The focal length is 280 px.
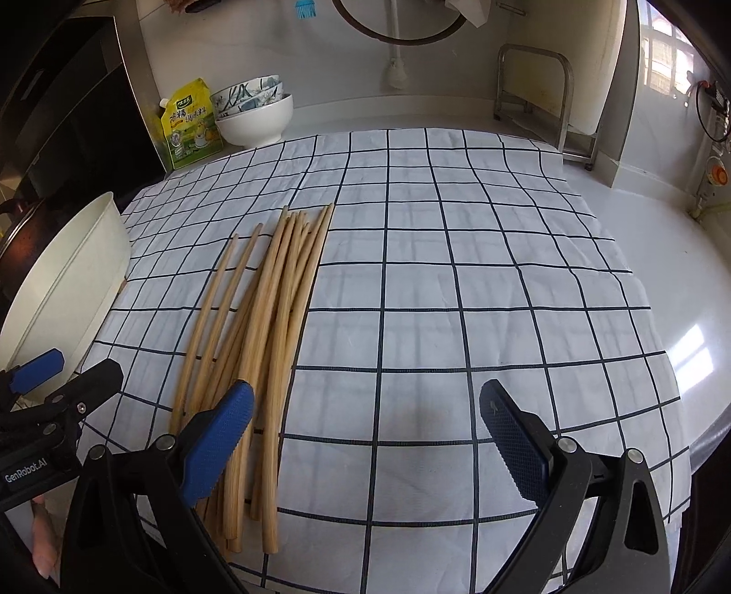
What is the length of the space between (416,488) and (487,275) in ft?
0.45

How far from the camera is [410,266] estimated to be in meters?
0.19

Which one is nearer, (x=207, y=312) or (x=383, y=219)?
(x=207, y=312)

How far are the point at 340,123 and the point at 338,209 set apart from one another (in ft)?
1.00

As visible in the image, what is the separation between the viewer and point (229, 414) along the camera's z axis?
0.09 meters

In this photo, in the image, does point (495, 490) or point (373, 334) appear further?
point (373, 334)

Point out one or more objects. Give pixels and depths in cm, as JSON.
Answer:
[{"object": "chopsticks", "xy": [270, 329], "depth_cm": 15.8}]

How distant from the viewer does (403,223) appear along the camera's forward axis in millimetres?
214

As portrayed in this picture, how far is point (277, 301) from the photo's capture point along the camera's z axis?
0.558ft

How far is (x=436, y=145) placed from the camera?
0.29m

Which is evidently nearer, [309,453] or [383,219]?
[309,453]

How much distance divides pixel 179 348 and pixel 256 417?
0.08 m

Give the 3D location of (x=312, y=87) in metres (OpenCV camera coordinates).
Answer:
(-0.098, -0.408, 0.384)

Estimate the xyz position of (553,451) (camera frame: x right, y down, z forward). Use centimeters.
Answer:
(5.4, 4.0, 6.0)

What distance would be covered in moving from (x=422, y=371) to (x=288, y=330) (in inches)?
3.09

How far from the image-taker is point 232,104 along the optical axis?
294mm

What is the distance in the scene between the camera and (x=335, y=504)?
0.10 m

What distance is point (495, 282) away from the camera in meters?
0.17
